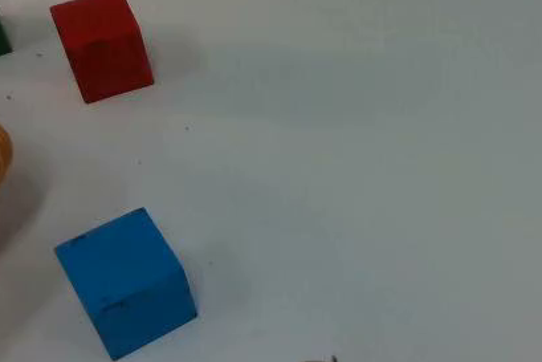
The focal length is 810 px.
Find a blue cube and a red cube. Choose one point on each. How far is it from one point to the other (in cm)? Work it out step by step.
Blue cube: pixel (125, 280), depth: about 40.2 cm
Red cube: pixel (101, 44), depth: about 52.3 cm
Offset in the image plane: about 14.9 cm
Depth offset = 52.3 - 40.2 = 12.1 cm
Distance = sqrt(offset in the image plane^2 + depth offset^2) = sqrt(14.9^2 + 12.1^2) = 19.2 cm
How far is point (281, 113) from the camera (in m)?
0.55
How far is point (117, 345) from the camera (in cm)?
41.8
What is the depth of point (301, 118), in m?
0.55
